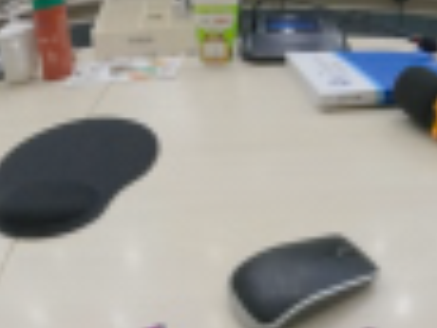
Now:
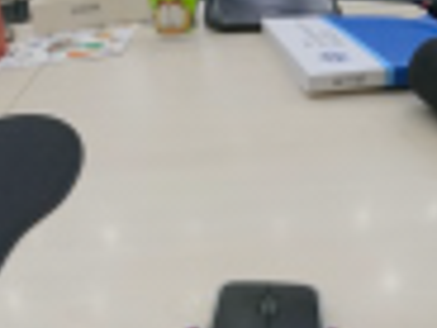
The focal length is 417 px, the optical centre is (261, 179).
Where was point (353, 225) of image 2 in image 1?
[347, 187]
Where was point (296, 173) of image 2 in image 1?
[310, 157]
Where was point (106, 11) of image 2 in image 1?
[159, 43]
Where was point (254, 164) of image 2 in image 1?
[280, 151]
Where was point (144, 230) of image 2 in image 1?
[208, 188]
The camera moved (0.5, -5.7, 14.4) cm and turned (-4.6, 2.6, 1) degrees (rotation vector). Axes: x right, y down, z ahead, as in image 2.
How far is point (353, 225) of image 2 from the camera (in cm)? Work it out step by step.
Match in image 1: (347, 187)
Lens distortion: small
Without the rotation = (347, 187) rotated by (4.6, -2.6, -1) degrees = (327, 152)
Shift in y = 152 − 225 = -73 px
Pixels from centre = 152 − 179 = -27 px
Depth = (focal length × move down − pixels from centre × move ahead) ÷ shift = (417 × (-5.7) − (-27) × 14.4) ÷ (-73) = (-2376.9 − (-388.8)) ÷ (-73) = -1988.1 ÷ (-73) = 27.2 cm
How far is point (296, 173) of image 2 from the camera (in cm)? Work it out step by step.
Match in image 1: (310, 157)
Lens distortion: small
Without the rotation = (310, 157) rotated by (4.6, -2.6, -1) degrees = (291, 123)
Shift in y = 123 − 173 = -50 px
Pixels from centre = 123 − 179 = -56 px
Depth = (focal length × move down − pixels from centre × move ahead) ÷ shift = (417 × (-5.7) − (-56) × 14.4) ÷ (-50) = (-2376.9 − (-806.4)) ÷ (-50) = -1570.5 ÷ (-50) = 31.4 cm
